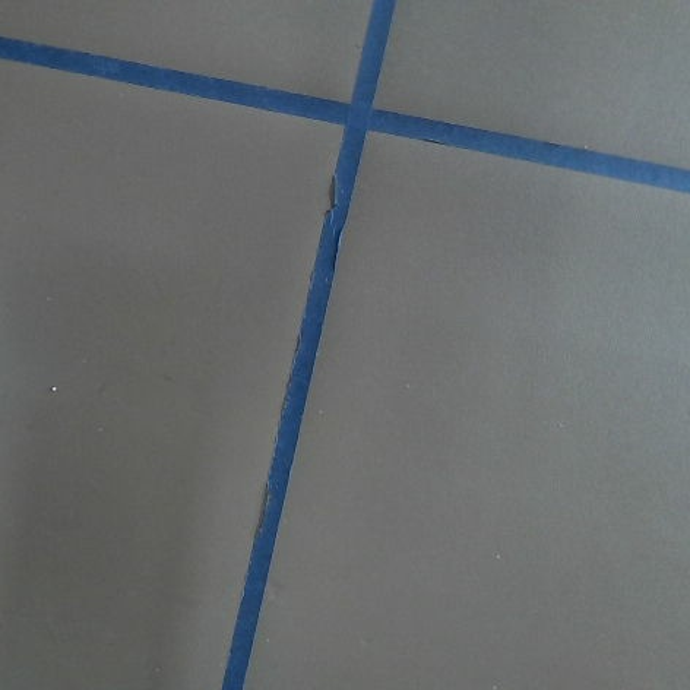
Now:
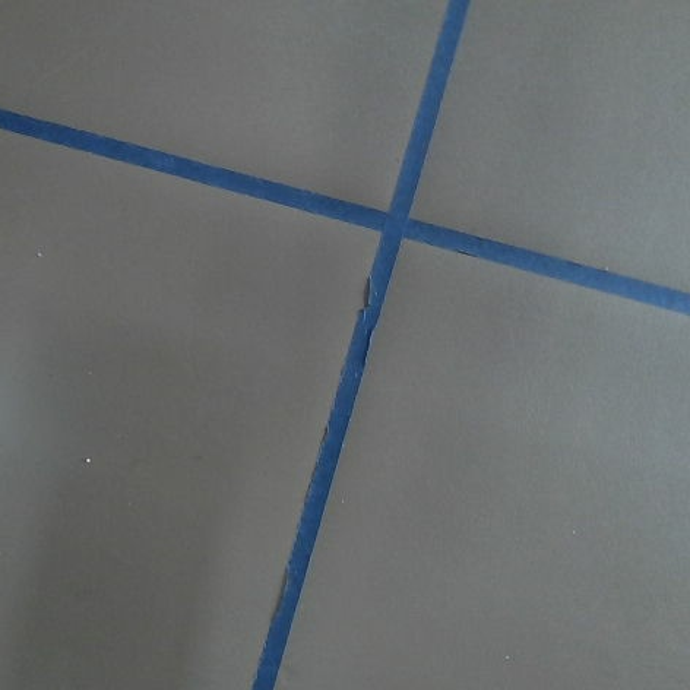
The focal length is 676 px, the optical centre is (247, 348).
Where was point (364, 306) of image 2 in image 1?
[331, 206]
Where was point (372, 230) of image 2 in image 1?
[334, 124]
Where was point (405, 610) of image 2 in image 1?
[391, 518]
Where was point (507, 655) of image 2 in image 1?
[499, 556]
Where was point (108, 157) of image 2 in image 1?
[48, 66]
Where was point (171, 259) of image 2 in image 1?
[124, 171]
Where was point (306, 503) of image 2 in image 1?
[283, 417]
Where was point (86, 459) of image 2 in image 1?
[52, 388]
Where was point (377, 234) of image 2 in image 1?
[340, 128]
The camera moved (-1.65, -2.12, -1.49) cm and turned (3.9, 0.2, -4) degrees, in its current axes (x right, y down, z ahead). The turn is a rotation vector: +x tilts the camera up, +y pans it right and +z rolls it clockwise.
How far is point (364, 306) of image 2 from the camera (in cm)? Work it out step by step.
Same point in image 1: (331, 206)
Lens distortion: small
Corrected for the turn = (331, 206) rotated by (-3.9, -0.2, 4) degrees = (336, 259)
Parallax in y = 259 - 306 = -47 px
Pixels from centre = 259 - 348 = -89 px
Depth = (focal length × move down - pixels from centre × move ahead) / parallax = (676 × (-2.12) - (-89) × (-1.49)) / (-47) = (-1433.12 - 132.61) / (-47) = -1565.73 / (-47) = 33.3 cm
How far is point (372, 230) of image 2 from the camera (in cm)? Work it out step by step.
Same point in image 1: (334, 124)
Lens distortion: small
Corrected for the turn = (334, 124) rotated by (-3.9, -0.2, 4) degrees = (343, 180)
Parallax in y = 180 - 230 = -50 px
Pixels from centre = 180 - 348 = -168 px
Depth = (focal length × move down - pixels from centre × move ahead) / parallax = (676 × (-2.12) - (-168) × (-1.49)) / (-50) = (-1433.12 - 250.32) / (-50) = -1683.44 / (-50) = 33.7 cm
